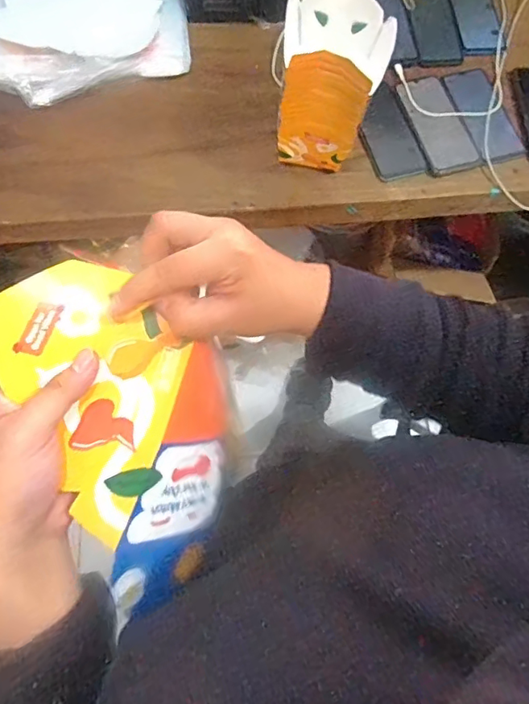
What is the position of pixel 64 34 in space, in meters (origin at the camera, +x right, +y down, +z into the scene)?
(-0.292, -0.465, 0.692)

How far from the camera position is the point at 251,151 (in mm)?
714

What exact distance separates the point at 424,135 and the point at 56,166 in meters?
0.525

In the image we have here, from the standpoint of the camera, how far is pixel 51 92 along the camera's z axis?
2.250ft

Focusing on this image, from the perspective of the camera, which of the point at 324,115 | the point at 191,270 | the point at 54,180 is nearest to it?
the point at 191,270

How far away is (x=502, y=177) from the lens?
740 millimetres

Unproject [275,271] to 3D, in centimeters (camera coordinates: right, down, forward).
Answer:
(0.6, -5.2, 32.0)

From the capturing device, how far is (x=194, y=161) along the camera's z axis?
2.338 ft

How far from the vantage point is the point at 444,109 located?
0.743 m

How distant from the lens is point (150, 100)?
708 mm

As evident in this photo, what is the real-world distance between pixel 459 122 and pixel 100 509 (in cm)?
70.8

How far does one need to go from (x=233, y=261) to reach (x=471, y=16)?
0.761 m

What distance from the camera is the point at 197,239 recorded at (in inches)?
11.88

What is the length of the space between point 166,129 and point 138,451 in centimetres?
53.9

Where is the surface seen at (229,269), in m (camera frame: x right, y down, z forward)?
(-0.021, -0.051, 0.307)

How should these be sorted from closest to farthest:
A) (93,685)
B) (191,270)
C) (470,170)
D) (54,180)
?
(191,270)
(93,685)
(54,180)
(470,170)

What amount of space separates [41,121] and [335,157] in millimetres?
413

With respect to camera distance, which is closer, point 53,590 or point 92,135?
point 53,590

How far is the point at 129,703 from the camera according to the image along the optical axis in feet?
1.118

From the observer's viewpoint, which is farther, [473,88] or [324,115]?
[473,88]

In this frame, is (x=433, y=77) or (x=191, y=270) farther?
(x=433, y=77)

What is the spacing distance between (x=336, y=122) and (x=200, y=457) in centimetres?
44.5

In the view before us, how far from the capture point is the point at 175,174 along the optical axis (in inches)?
28.02
